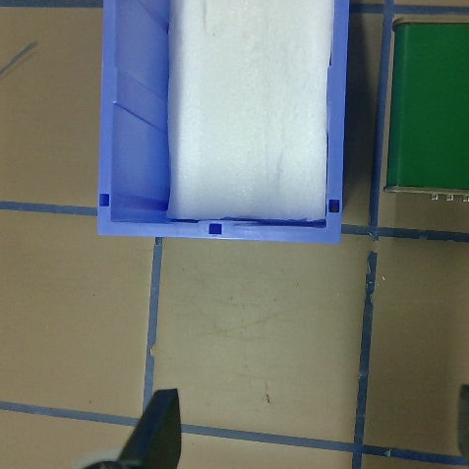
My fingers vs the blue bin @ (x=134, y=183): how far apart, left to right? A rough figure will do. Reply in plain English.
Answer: Measured left/right from the fingertips, the blue bin sits 15 cm left.
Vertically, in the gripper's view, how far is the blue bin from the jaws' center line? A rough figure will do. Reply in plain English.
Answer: In the tool frame, the up-or-down offset from the tool line to the blue bin is 7 cm up.
